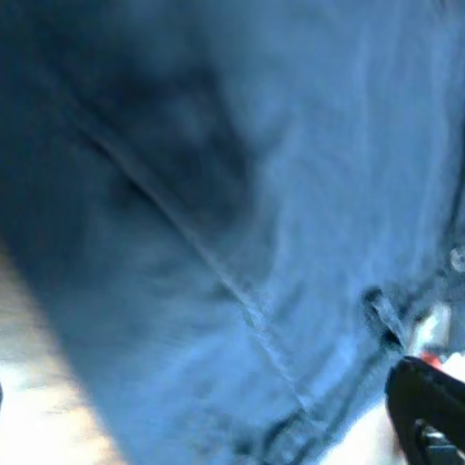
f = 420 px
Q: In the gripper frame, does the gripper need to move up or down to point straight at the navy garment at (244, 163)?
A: It's up.
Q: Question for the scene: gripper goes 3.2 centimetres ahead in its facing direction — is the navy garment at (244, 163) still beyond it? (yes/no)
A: yes
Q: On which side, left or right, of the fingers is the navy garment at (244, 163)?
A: Right, as far as I can tell.
